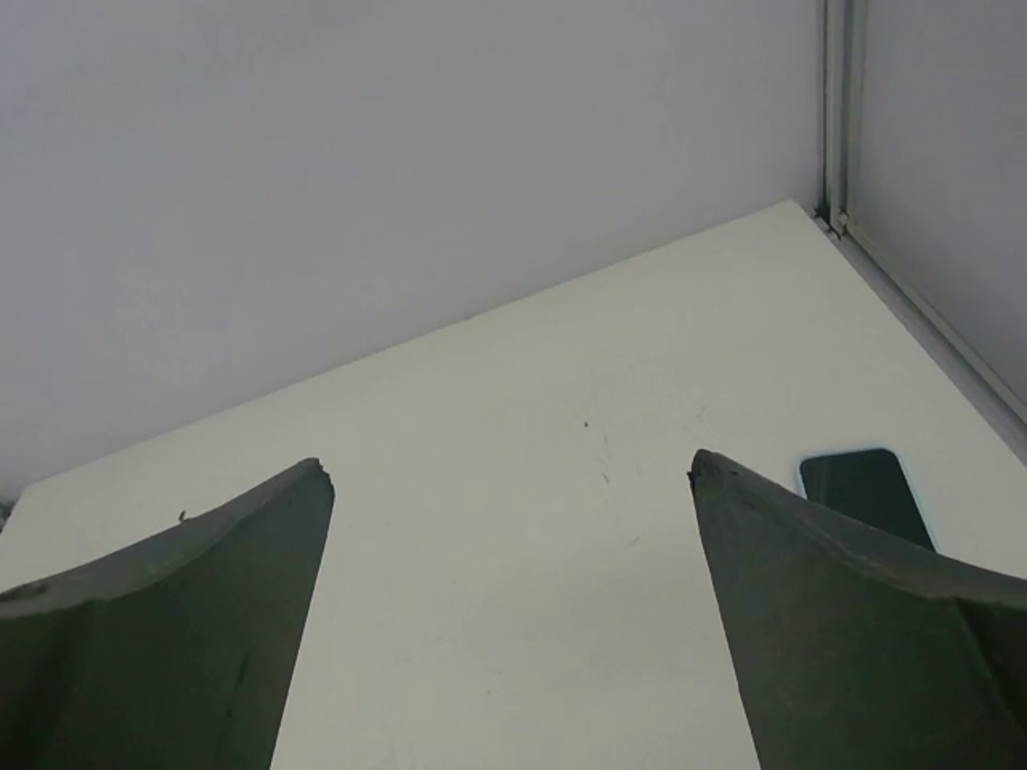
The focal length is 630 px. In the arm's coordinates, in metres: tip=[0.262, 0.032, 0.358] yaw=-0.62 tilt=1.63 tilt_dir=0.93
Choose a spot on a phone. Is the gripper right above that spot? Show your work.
Phone: pixel (860, 485)
Spot straight below the gripper: below the picture
Offset right in the picture ~ 0.152 m
Offset up in the picture ~ 0.175 m
Picture right, in the arm's axes = (cos(yaw), sin(yaw)) = (cos(-0.62), sin(-0.62)) = (0.814, -0.581)
Picture up, in the arm's axes = (-sin(yaw), cos(yaw)) = (0.581, 0.814)
Move = offset right * picture right + offset up * picture up = 0.152 * (0.814, -0.581) + 0.175 * (0.581, 0.814) = (0.225, 0.054) m
Target = tip + move = (0.262, 0.032) + (0.225, 0.054) = (0.487, 0.086) m
Distance to move = sqrt(0.225**2 + 0.054**2) = 0.231 m
Lined up (within 0.02 m)? 0.231 >= 0.02, so no
